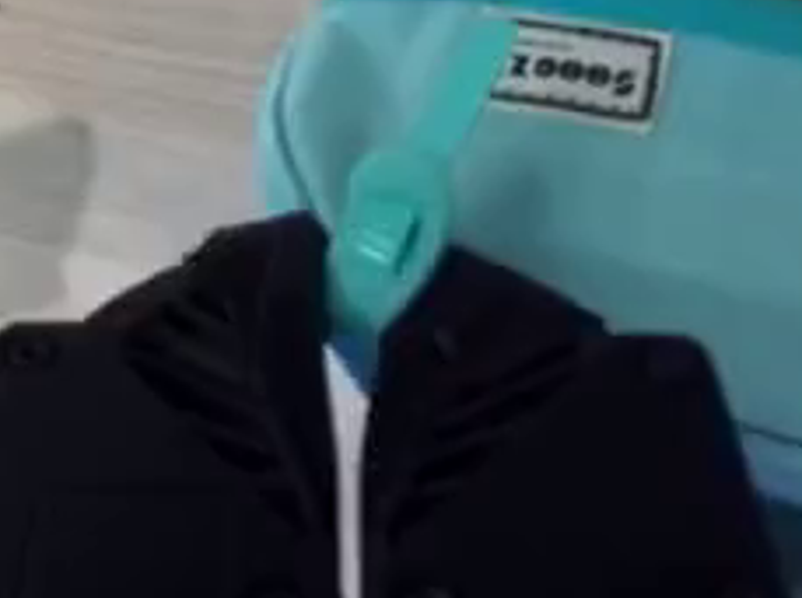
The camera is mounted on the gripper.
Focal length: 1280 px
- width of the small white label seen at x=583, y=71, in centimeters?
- 1.6 centimeters
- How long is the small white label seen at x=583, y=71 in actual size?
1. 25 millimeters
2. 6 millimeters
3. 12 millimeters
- 1
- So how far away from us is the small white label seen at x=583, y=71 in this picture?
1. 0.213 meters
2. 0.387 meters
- 1
